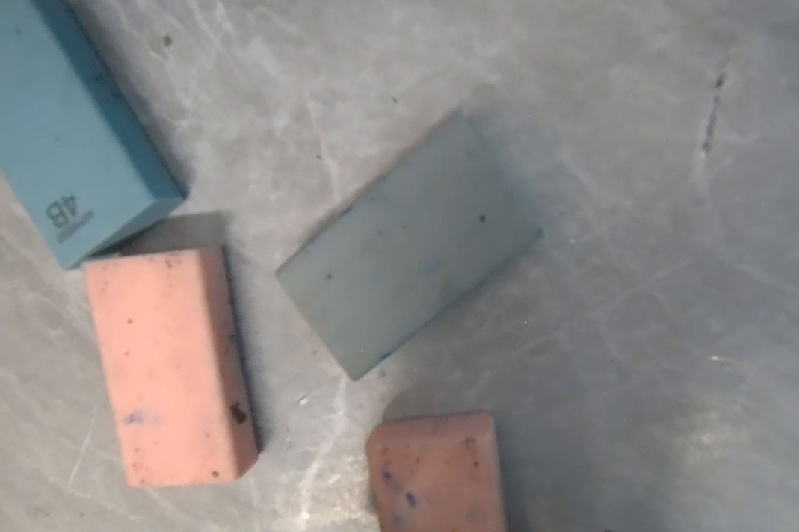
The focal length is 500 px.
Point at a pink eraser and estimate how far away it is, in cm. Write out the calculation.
Location: (162, 313)
Opposite edges: (152, 254), (192, 484)
Span in the image = √((192 - 152)² + (484 - 254)²) = 233 px
Actual span ≈ 4.4 cm
Depth = focal length × actual span / span in the image = 500 × 4.4 / 233 = 9.4 cm
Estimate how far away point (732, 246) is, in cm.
9.4
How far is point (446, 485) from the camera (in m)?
0.096
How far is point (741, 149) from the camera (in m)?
0.091
